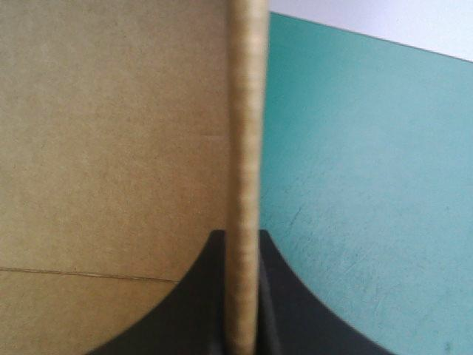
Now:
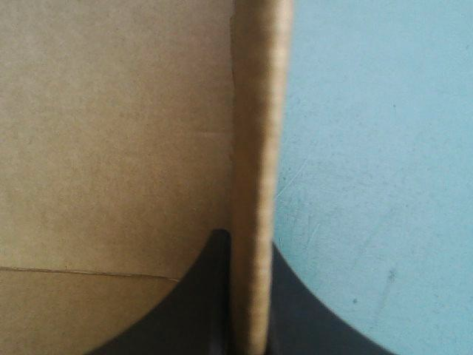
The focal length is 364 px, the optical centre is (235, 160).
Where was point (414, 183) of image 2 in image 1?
[466, 269]
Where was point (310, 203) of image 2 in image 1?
[376, 276]
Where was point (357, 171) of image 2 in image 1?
[416, 254]
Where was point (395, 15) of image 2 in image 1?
[446, 138]
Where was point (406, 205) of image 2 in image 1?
[459, 287]
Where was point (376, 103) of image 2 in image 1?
[431, 201]
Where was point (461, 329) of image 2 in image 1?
out of view
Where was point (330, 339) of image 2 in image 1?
on the gripper
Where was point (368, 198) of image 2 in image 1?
[426, 277]
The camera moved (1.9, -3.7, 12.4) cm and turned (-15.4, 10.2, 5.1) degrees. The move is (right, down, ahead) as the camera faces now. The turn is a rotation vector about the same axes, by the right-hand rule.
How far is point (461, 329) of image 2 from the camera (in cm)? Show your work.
In image 1: out of view, so can't triangulate
Estimated depth ≈ 30.2 cm
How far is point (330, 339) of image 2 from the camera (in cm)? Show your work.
In image 1: it moves with the camera, so can't triangulate
Estimated depth ≈ 6.4 cm
